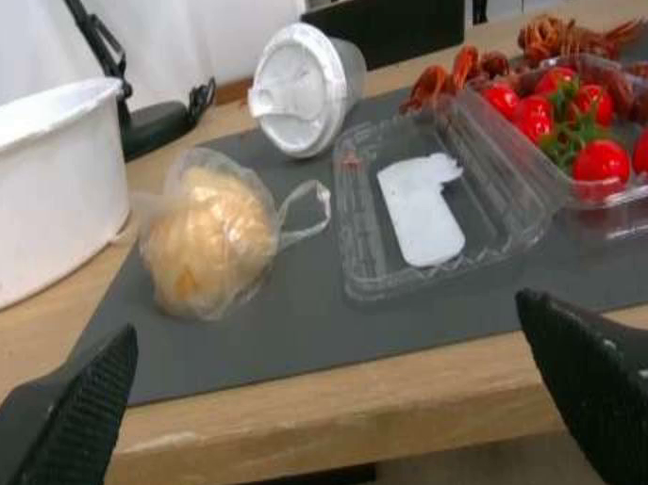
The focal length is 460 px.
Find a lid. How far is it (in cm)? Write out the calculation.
Location: (300, 92)
Opposite edges: (255, 74), (346, 106)
Apparent size = sqrt((346 - 255)**2 + (106 - 74)**2) = 96 px
Physical size ~ 8.8 cm
Depth = focal length * physical size / apparent size = 460 * 8.8 / 96 = 42.2 cm
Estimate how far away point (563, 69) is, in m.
0.356
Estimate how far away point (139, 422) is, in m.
0.223
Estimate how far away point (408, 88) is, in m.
0.547
